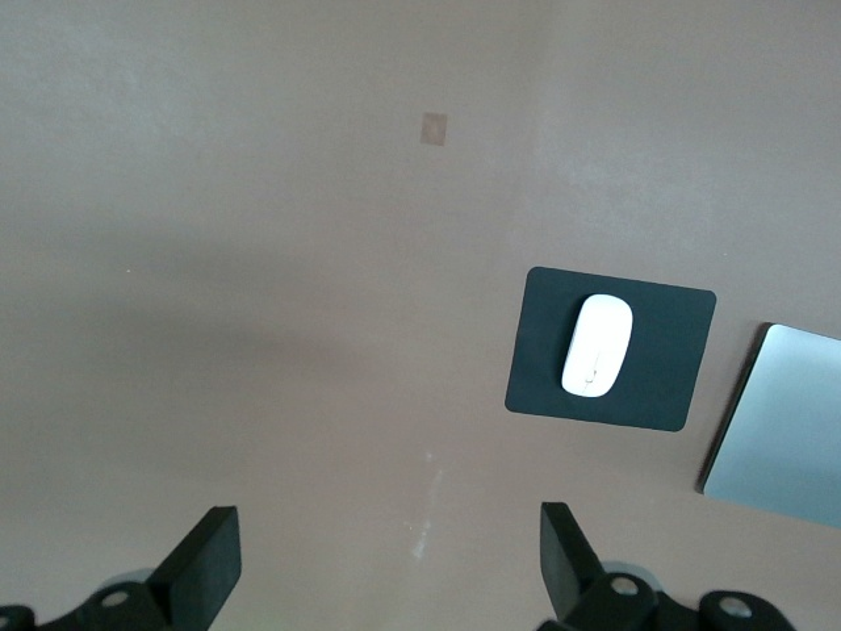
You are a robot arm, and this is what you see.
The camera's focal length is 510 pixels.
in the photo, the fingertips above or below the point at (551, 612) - above
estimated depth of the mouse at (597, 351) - 53.0 centimetres
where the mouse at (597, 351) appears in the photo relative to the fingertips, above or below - above
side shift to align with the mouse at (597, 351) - right by 19.0 centimetres
